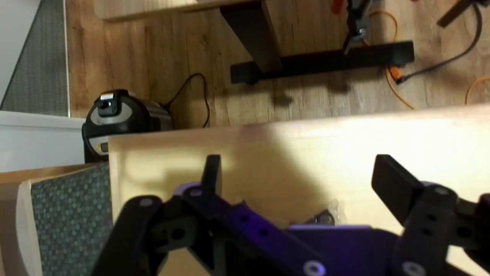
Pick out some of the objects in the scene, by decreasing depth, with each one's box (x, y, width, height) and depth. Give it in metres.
- gray doormat: [0, 0, 69, 116], 1.441 m
- orange cable: [364, 9, 52, 101], 1.086 m
- black cable: [395, 3, 88, 81], 1.033 m
- gray doormat: [31, 163, 82, 113], 0.804 m
- wooden table: [94, 0, 321, 84], 0.557 m
- black clamp: [343, 0, 29, 55], 0.412 m
- wooden table: [109, 105, 381, 170], 0.383 m
- clear plastic bag: [302, 200, 45, 26], 0.366 m

